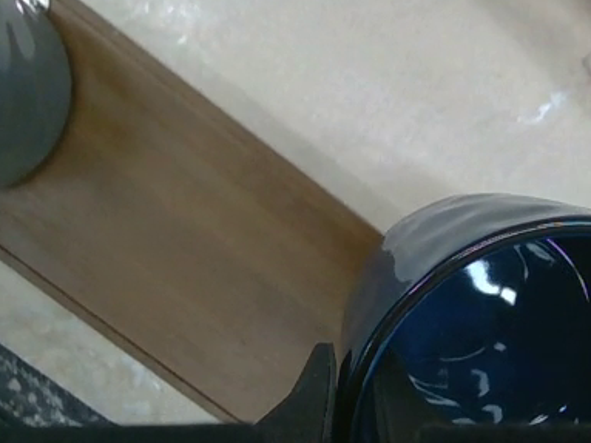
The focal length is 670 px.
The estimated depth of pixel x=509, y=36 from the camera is 29 cm.
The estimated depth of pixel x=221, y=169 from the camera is 27 cm.
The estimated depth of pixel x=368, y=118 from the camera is 29 cm.
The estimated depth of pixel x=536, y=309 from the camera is 18 cm.
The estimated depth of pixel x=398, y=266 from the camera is 14 cm.
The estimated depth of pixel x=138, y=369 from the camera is 31 cm.
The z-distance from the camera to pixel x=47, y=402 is 31 cm.
